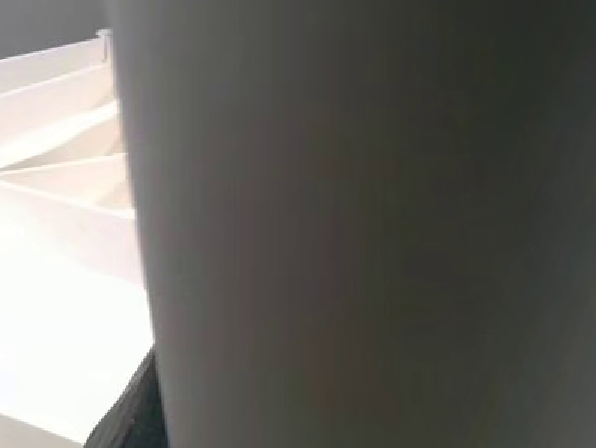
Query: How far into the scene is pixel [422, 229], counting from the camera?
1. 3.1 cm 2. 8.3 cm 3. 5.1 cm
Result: 3. 5.1 cm
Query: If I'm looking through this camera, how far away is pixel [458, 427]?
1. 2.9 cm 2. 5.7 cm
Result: 2. 5.7 cm
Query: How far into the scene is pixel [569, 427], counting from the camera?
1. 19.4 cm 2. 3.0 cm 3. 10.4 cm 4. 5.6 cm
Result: 4. 5.6 cm
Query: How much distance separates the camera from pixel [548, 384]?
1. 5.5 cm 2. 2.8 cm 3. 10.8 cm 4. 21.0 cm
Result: 1. 5.5 cm
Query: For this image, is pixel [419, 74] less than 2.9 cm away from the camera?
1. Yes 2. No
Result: 2. No
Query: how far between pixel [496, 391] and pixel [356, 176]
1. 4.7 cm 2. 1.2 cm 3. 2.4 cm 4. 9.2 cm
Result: 3. 2.4 cm
